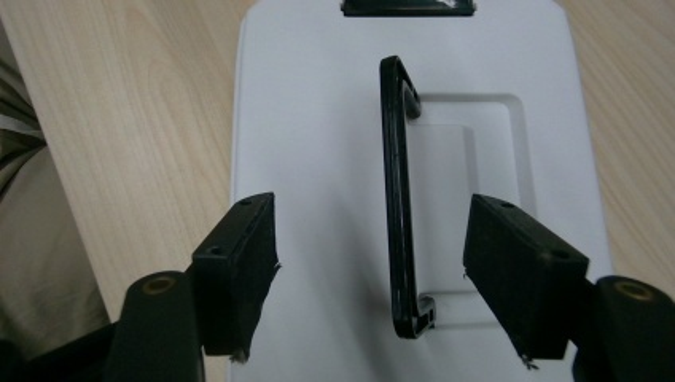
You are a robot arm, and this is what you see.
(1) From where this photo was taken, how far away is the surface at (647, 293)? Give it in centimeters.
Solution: Maybe 6.4 cm.
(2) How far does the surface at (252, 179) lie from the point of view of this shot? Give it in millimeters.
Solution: Estimated at 169 mm.
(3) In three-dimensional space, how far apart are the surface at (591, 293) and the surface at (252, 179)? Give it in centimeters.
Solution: Looks like 13.9 cm.
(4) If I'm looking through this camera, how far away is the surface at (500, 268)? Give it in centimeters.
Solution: 8.4 cm, roughly.
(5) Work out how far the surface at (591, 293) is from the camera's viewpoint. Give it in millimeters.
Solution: It's 67 mm away.
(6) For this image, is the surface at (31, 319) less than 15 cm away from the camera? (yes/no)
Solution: No.
